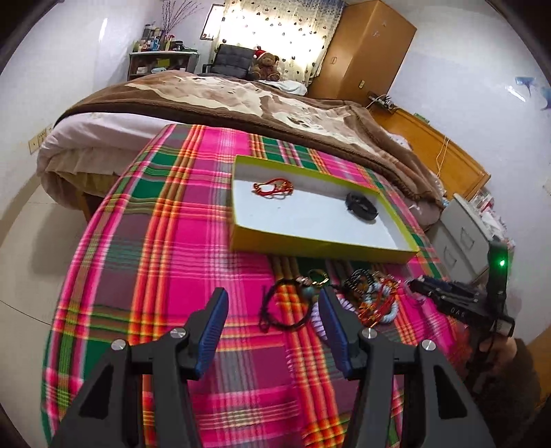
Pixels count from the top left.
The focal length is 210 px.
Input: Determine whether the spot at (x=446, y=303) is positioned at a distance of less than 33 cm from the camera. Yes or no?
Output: Yes.
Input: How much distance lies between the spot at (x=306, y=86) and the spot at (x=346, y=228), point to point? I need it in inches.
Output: About 103.8 in apart.
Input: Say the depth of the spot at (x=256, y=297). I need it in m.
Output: The spot at (x=256, y=297) sits about 0.181 m away.
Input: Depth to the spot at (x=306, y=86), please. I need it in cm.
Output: About 213.4 cm from the camera.
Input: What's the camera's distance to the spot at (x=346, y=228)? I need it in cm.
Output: The camera is 29.5 cm from the spot at (x=346, y=228).
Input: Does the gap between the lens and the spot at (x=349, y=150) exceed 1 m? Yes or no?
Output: No.
